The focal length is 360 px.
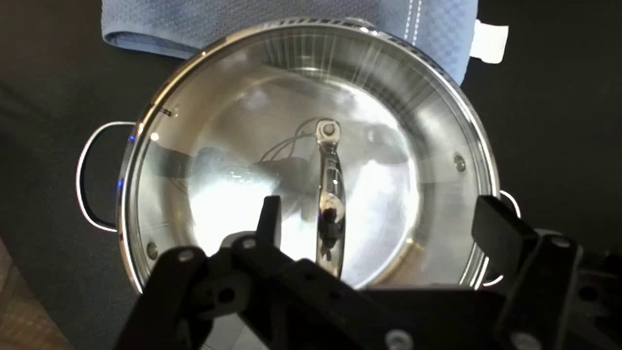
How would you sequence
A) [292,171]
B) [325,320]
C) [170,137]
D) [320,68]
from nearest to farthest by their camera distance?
[325,320] → [170,137] → [320,68] → [292,171]

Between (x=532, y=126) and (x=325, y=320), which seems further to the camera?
(x=532, y=126)

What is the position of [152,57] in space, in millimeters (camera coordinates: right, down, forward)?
(-149, -110, 330)

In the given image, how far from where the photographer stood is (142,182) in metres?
0.246

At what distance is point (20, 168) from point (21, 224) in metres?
0.052

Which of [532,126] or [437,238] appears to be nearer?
[437,238]

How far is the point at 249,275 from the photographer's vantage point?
4.17 inches

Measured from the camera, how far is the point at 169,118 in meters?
0.250

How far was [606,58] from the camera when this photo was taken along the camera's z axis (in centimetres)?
36.0

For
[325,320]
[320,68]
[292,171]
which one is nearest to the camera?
[325,320]

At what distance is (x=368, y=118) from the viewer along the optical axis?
338 millimetres

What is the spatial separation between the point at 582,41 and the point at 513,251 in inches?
13.39

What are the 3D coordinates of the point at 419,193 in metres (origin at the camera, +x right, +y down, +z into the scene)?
(0.102, 0.017, 0.342)

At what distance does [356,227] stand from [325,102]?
12.5cm

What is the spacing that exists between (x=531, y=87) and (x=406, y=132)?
0.145 m

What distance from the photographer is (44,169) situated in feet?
1.090

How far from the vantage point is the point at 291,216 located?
34.9 centimetres

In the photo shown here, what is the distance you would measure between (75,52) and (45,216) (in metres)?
0.155

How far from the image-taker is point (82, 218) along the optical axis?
13.34 inches

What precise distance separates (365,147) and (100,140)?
0.249 m

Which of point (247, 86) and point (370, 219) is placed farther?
point (370, 219)

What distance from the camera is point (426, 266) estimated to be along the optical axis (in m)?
0.315

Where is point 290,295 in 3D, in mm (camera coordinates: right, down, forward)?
(-5, 29, 88)
